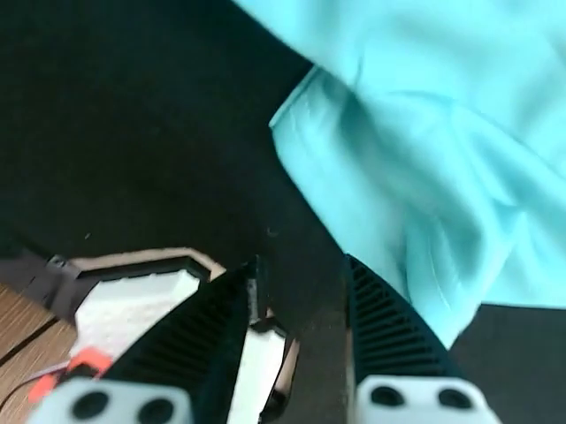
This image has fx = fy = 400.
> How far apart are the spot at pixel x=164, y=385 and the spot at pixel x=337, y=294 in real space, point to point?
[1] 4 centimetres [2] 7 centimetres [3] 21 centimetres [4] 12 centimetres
[4]
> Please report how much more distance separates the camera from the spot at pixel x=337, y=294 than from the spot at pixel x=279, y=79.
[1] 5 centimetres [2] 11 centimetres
[1]
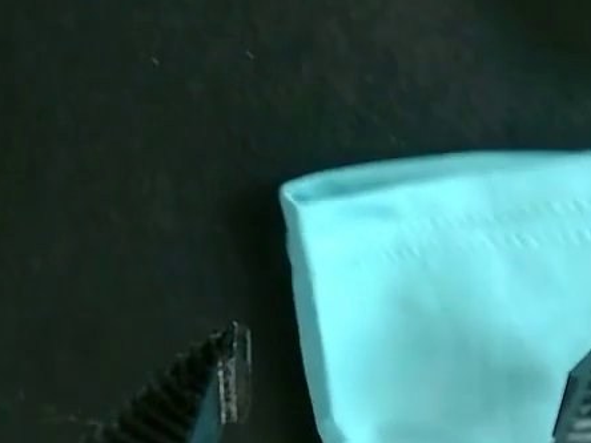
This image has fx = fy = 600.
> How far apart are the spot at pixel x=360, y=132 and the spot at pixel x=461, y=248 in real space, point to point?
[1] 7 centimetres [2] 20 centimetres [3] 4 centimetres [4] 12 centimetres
[3]
